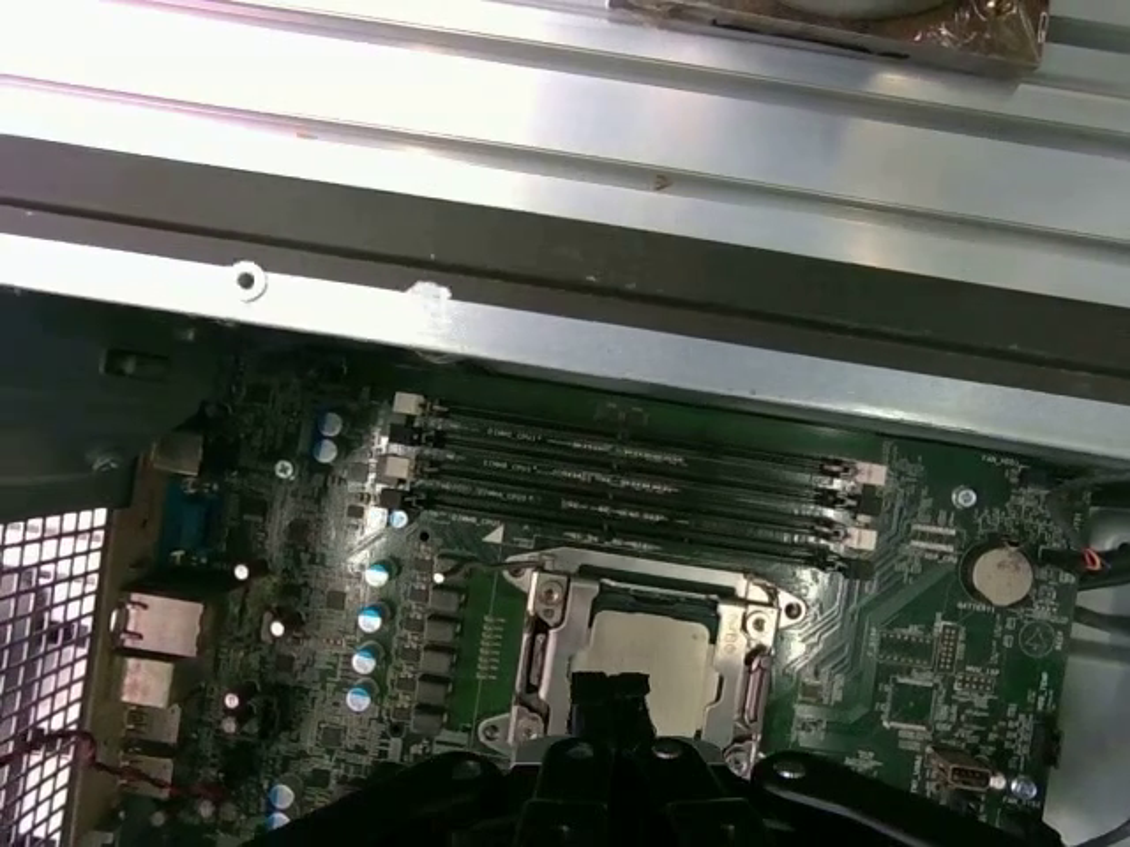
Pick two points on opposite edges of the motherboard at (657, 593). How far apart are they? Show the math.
Real span ≈ 30.5 cm
Edges: (129, 598), (1075, 590)
Apparent span = √((1075 − 129)² + (598 − 590)²) = 946 px
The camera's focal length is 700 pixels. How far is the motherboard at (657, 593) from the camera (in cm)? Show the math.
Distance = focal length × real span / apparent span = 700 × 30.5 / 946 = 22.6 cm
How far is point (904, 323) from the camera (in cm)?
8.6
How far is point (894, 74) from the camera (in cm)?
25.9
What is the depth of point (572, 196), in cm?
26.3
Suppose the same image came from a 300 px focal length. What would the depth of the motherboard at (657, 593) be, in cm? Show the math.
Distance = focal length × real span / apparent span = 300 × 30.5 / 946 = 9.7 cm
